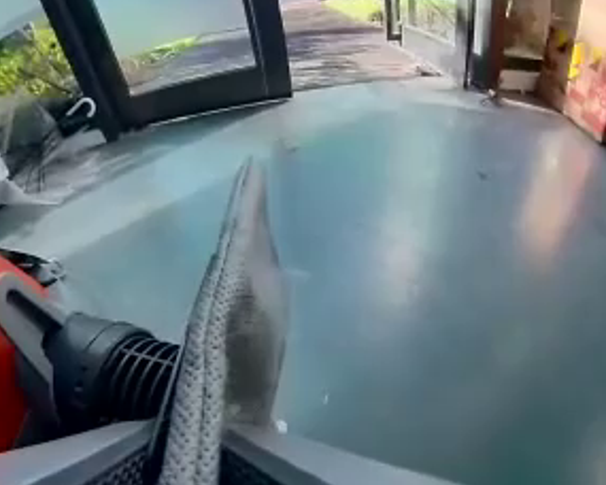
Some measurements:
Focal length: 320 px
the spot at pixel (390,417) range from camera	46 cm
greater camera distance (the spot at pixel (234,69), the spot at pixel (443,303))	The spot at pixel (234,69)
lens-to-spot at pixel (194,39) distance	108 cm
